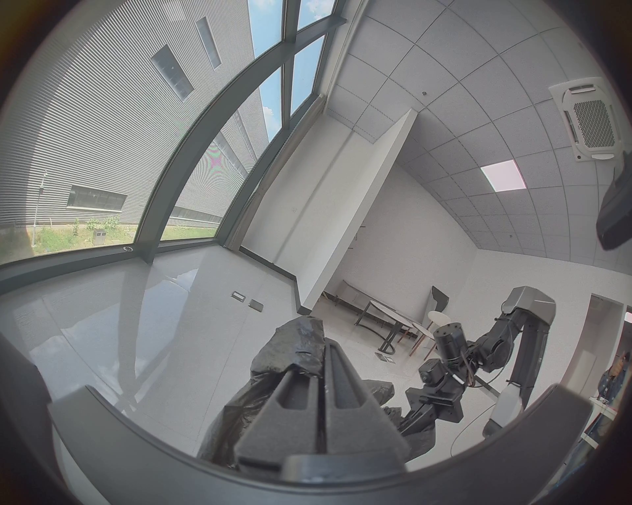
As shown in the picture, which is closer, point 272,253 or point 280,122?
point 280,122

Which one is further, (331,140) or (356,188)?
(331,140)

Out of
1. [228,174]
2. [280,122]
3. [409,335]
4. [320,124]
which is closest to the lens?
[228,174]

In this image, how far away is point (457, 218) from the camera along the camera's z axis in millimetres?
3169

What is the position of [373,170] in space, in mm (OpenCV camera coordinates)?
(702, -1011, 1887)

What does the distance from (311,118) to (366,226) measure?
2018 millimetres

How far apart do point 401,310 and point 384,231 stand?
5.485ft

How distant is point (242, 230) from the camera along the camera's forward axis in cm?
238.4

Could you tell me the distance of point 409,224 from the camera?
307.5 centimetres

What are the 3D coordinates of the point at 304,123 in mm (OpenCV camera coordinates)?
(-167, -1972, 2189)

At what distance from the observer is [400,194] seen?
2993mm

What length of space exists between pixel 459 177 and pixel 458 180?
0.385 ft

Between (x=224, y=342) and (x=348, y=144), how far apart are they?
10.754 feet

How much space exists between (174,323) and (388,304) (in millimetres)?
3360

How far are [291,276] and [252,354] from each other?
201.6 centimetres

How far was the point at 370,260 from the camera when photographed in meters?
3.004

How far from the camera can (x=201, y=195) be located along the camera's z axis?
4.659ft

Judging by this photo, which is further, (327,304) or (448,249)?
(448,249)

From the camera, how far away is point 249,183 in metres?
2.269

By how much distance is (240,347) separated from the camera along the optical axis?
0.811 metres

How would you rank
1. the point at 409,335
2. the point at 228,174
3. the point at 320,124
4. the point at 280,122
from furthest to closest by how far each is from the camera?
the point at 409,335, the point at 320,124, the point at 280,122, the point at 228,174

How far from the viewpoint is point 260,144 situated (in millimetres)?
1985

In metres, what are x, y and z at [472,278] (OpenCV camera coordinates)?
(4.084, 0.670, 3.432)
